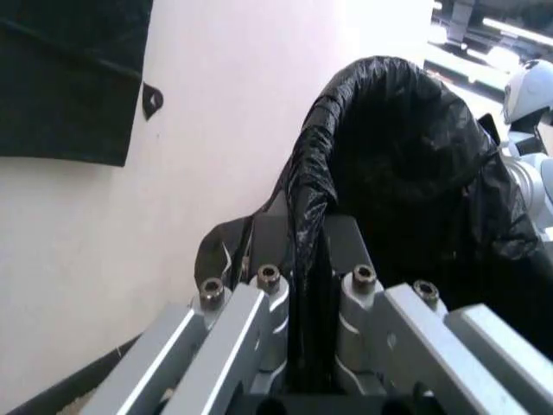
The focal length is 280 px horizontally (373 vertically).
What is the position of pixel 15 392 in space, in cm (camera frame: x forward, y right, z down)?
(46.4, -43.2, 22.6)

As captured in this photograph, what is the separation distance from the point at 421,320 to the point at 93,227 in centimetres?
54.4

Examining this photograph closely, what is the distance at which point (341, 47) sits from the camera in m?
1.19

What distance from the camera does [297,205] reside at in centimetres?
11.7

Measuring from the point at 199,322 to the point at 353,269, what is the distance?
5.1cm

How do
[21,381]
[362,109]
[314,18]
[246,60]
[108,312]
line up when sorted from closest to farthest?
[362,109], [21,381], [108,312], [246,60], [314,18]

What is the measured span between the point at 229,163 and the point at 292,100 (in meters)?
0.34

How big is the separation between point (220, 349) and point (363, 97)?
0.13 meters

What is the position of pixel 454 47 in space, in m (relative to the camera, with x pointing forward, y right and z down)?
(4.212, 2.717, -1.856)

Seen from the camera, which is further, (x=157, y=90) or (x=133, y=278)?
(x=133, y=278)

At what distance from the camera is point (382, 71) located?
16.0 cm

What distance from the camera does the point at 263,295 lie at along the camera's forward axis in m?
0.08

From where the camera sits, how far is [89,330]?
0.55 meters

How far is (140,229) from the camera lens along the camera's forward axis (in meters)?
0.58

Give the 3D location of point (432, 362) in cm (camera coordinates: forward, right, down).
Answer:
(6.1, 3.5, 2.5)

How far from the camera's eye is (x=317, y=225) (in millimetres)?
114

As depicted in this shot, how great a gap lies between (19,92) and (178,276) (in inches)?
19.78

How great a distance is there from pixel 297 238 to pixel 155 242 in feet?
1.95

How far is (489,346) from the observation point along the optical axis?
67 millimetres

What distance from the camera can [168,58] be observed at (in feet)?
1.62

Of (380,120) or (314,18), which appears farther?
(314,18)

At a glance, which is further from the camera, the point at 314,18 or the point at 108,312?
the point at 314,18

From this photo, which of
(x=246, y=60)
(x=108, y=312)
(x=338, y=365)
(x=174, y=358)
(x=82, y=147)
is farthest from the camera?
(x=246, y=60)
